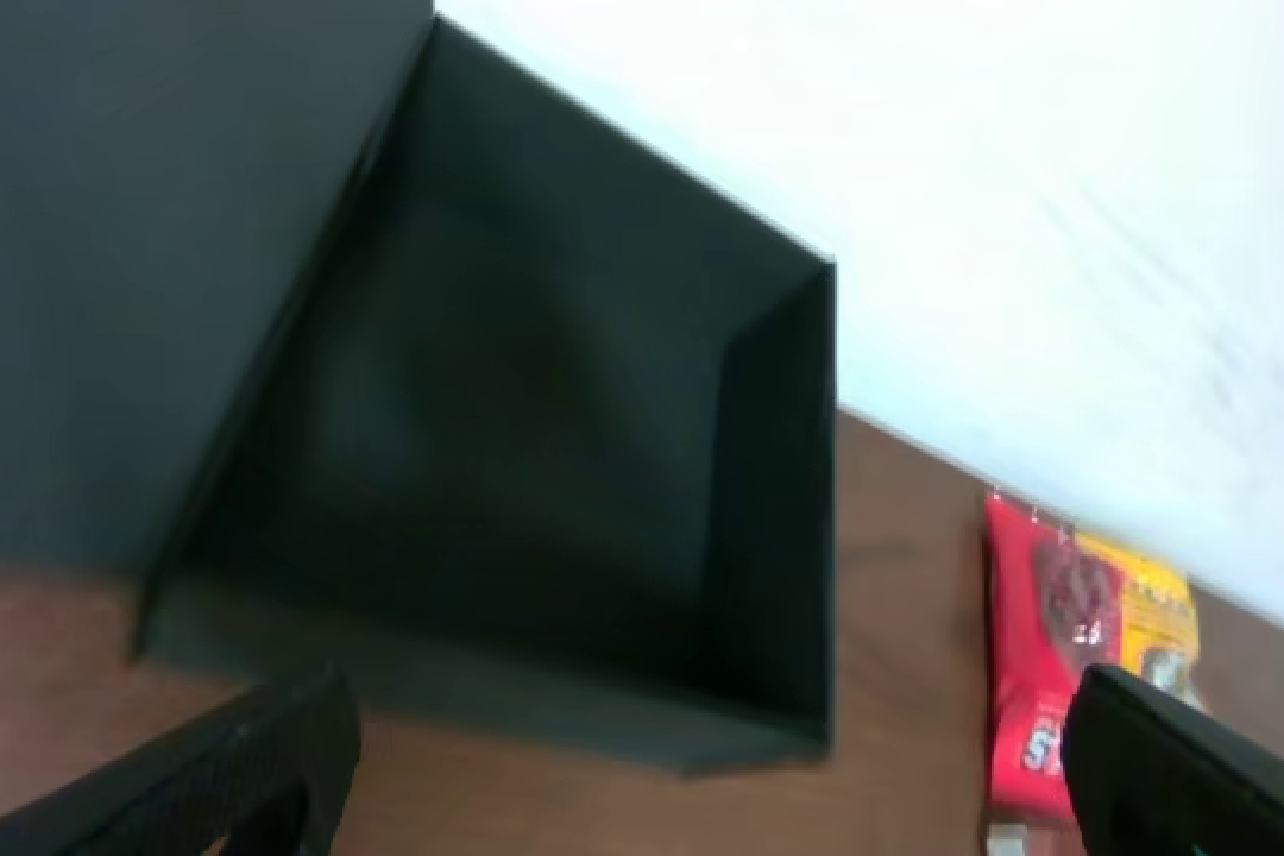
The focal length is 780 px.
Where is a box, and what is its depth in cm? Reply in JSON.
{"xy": [505, 519], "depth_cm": 28.1}
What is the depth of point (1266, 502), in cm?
51.4
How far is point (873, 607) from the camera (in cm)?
38.1
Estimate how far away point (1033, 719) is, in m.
0.389
